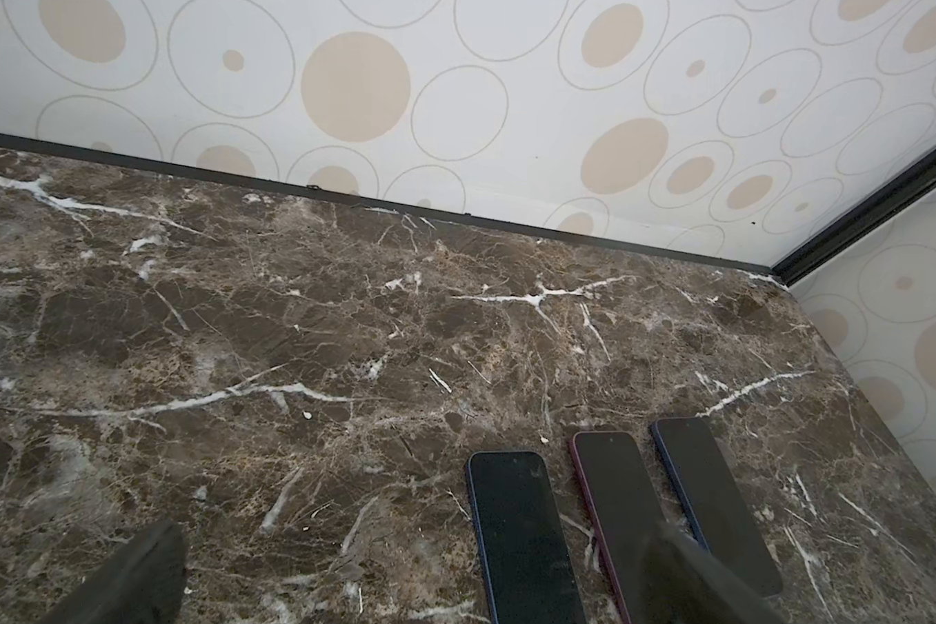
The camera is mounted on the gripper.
Q: Work out how far left or right the phone seen at (538, 620) is from the claw. Tell me briefly.
A: Around 3.5 in to the right.
Q: find the forward offset of the phone seen at (538, 620) from the fingertips along the gripper's pointing direction
Tell me briefly.
A: Something like 4.9 in.
